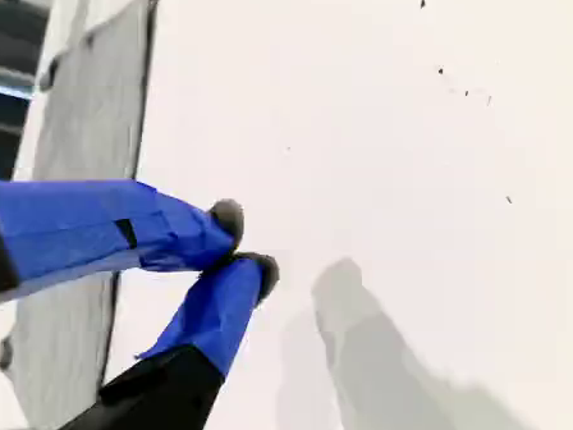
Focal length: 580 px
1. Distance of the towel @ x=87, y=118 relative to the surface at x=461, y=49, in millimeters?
314 mm
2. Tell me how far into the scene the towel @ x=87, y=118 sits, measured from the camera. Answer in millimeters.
389 mm
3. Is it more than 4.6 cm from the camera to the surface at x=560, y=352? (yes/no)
yes
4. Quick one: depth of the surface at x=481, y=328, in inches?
4 in
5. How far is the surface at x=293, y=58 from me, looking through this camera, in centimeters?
19 cm
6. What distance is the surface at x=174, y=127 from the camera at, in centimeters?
26 cm
